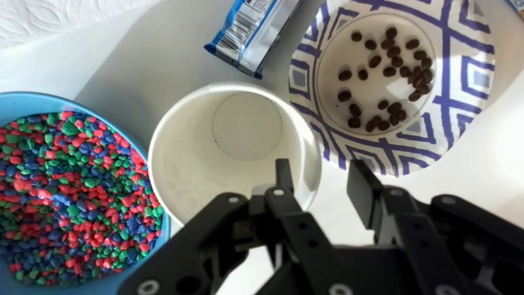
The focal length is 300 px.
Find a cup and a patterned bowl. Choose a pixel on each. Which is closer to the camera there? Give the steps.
Cup: at (229, 154), depth ~ 26.6 cm
Patterned bowl: at (450, 82), depth ~ 23.9 cm
Comparison: 23.9 < 26.6
Closer: patterned bowl
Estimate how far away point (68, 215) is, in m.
0.239
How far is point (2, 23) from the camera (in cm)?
23.6
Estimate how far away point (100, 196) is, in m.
0.244
